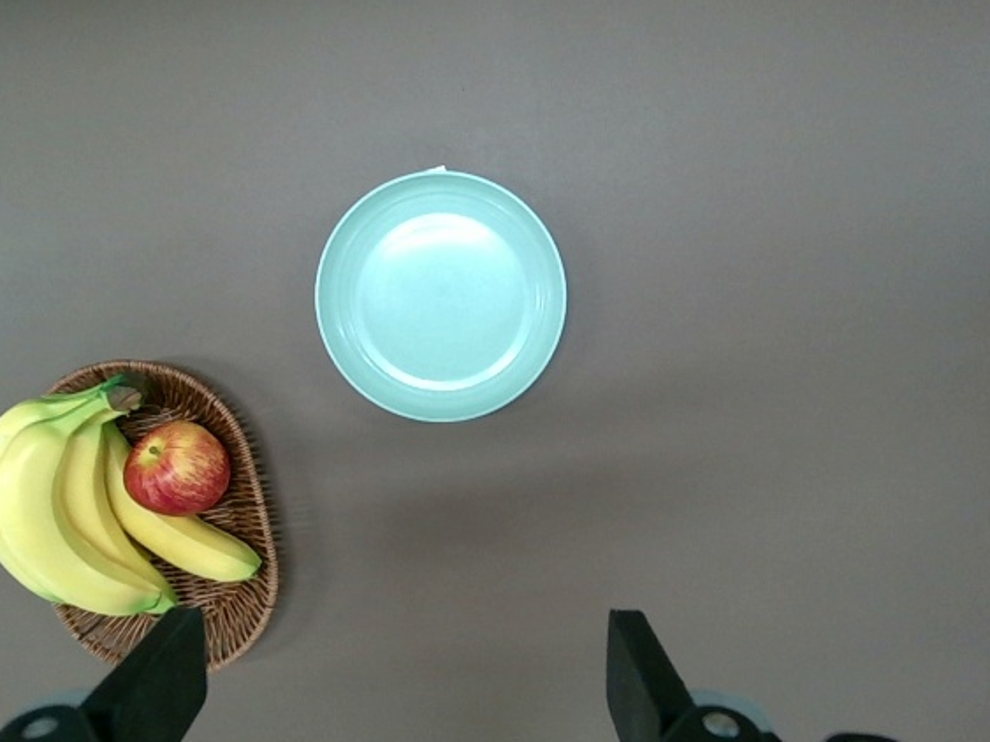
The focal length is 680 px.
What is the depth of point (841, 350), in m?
0.549
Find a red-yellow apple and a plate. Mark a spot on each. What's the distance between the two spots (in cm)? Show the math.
Red-yellow apple: pixel (178, 468), depth ≈ 52.1 cm
Plate: pixel (440, 292), depth ≈ 55.2 cm
Difference across the image ≈ 24.3 cm
Depth difference = 55.2 - 52.1 = 3.1 cm
Total distance = √(difference across the image² + depth difference²) = √(24.3² + 3.1²) = 24.5 cm
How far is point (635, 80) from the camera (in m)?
0.528
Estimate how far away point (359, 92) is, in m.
0.540
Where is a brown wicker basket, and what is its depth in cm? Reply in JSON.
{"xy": [238, 609], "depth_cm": 58.5}
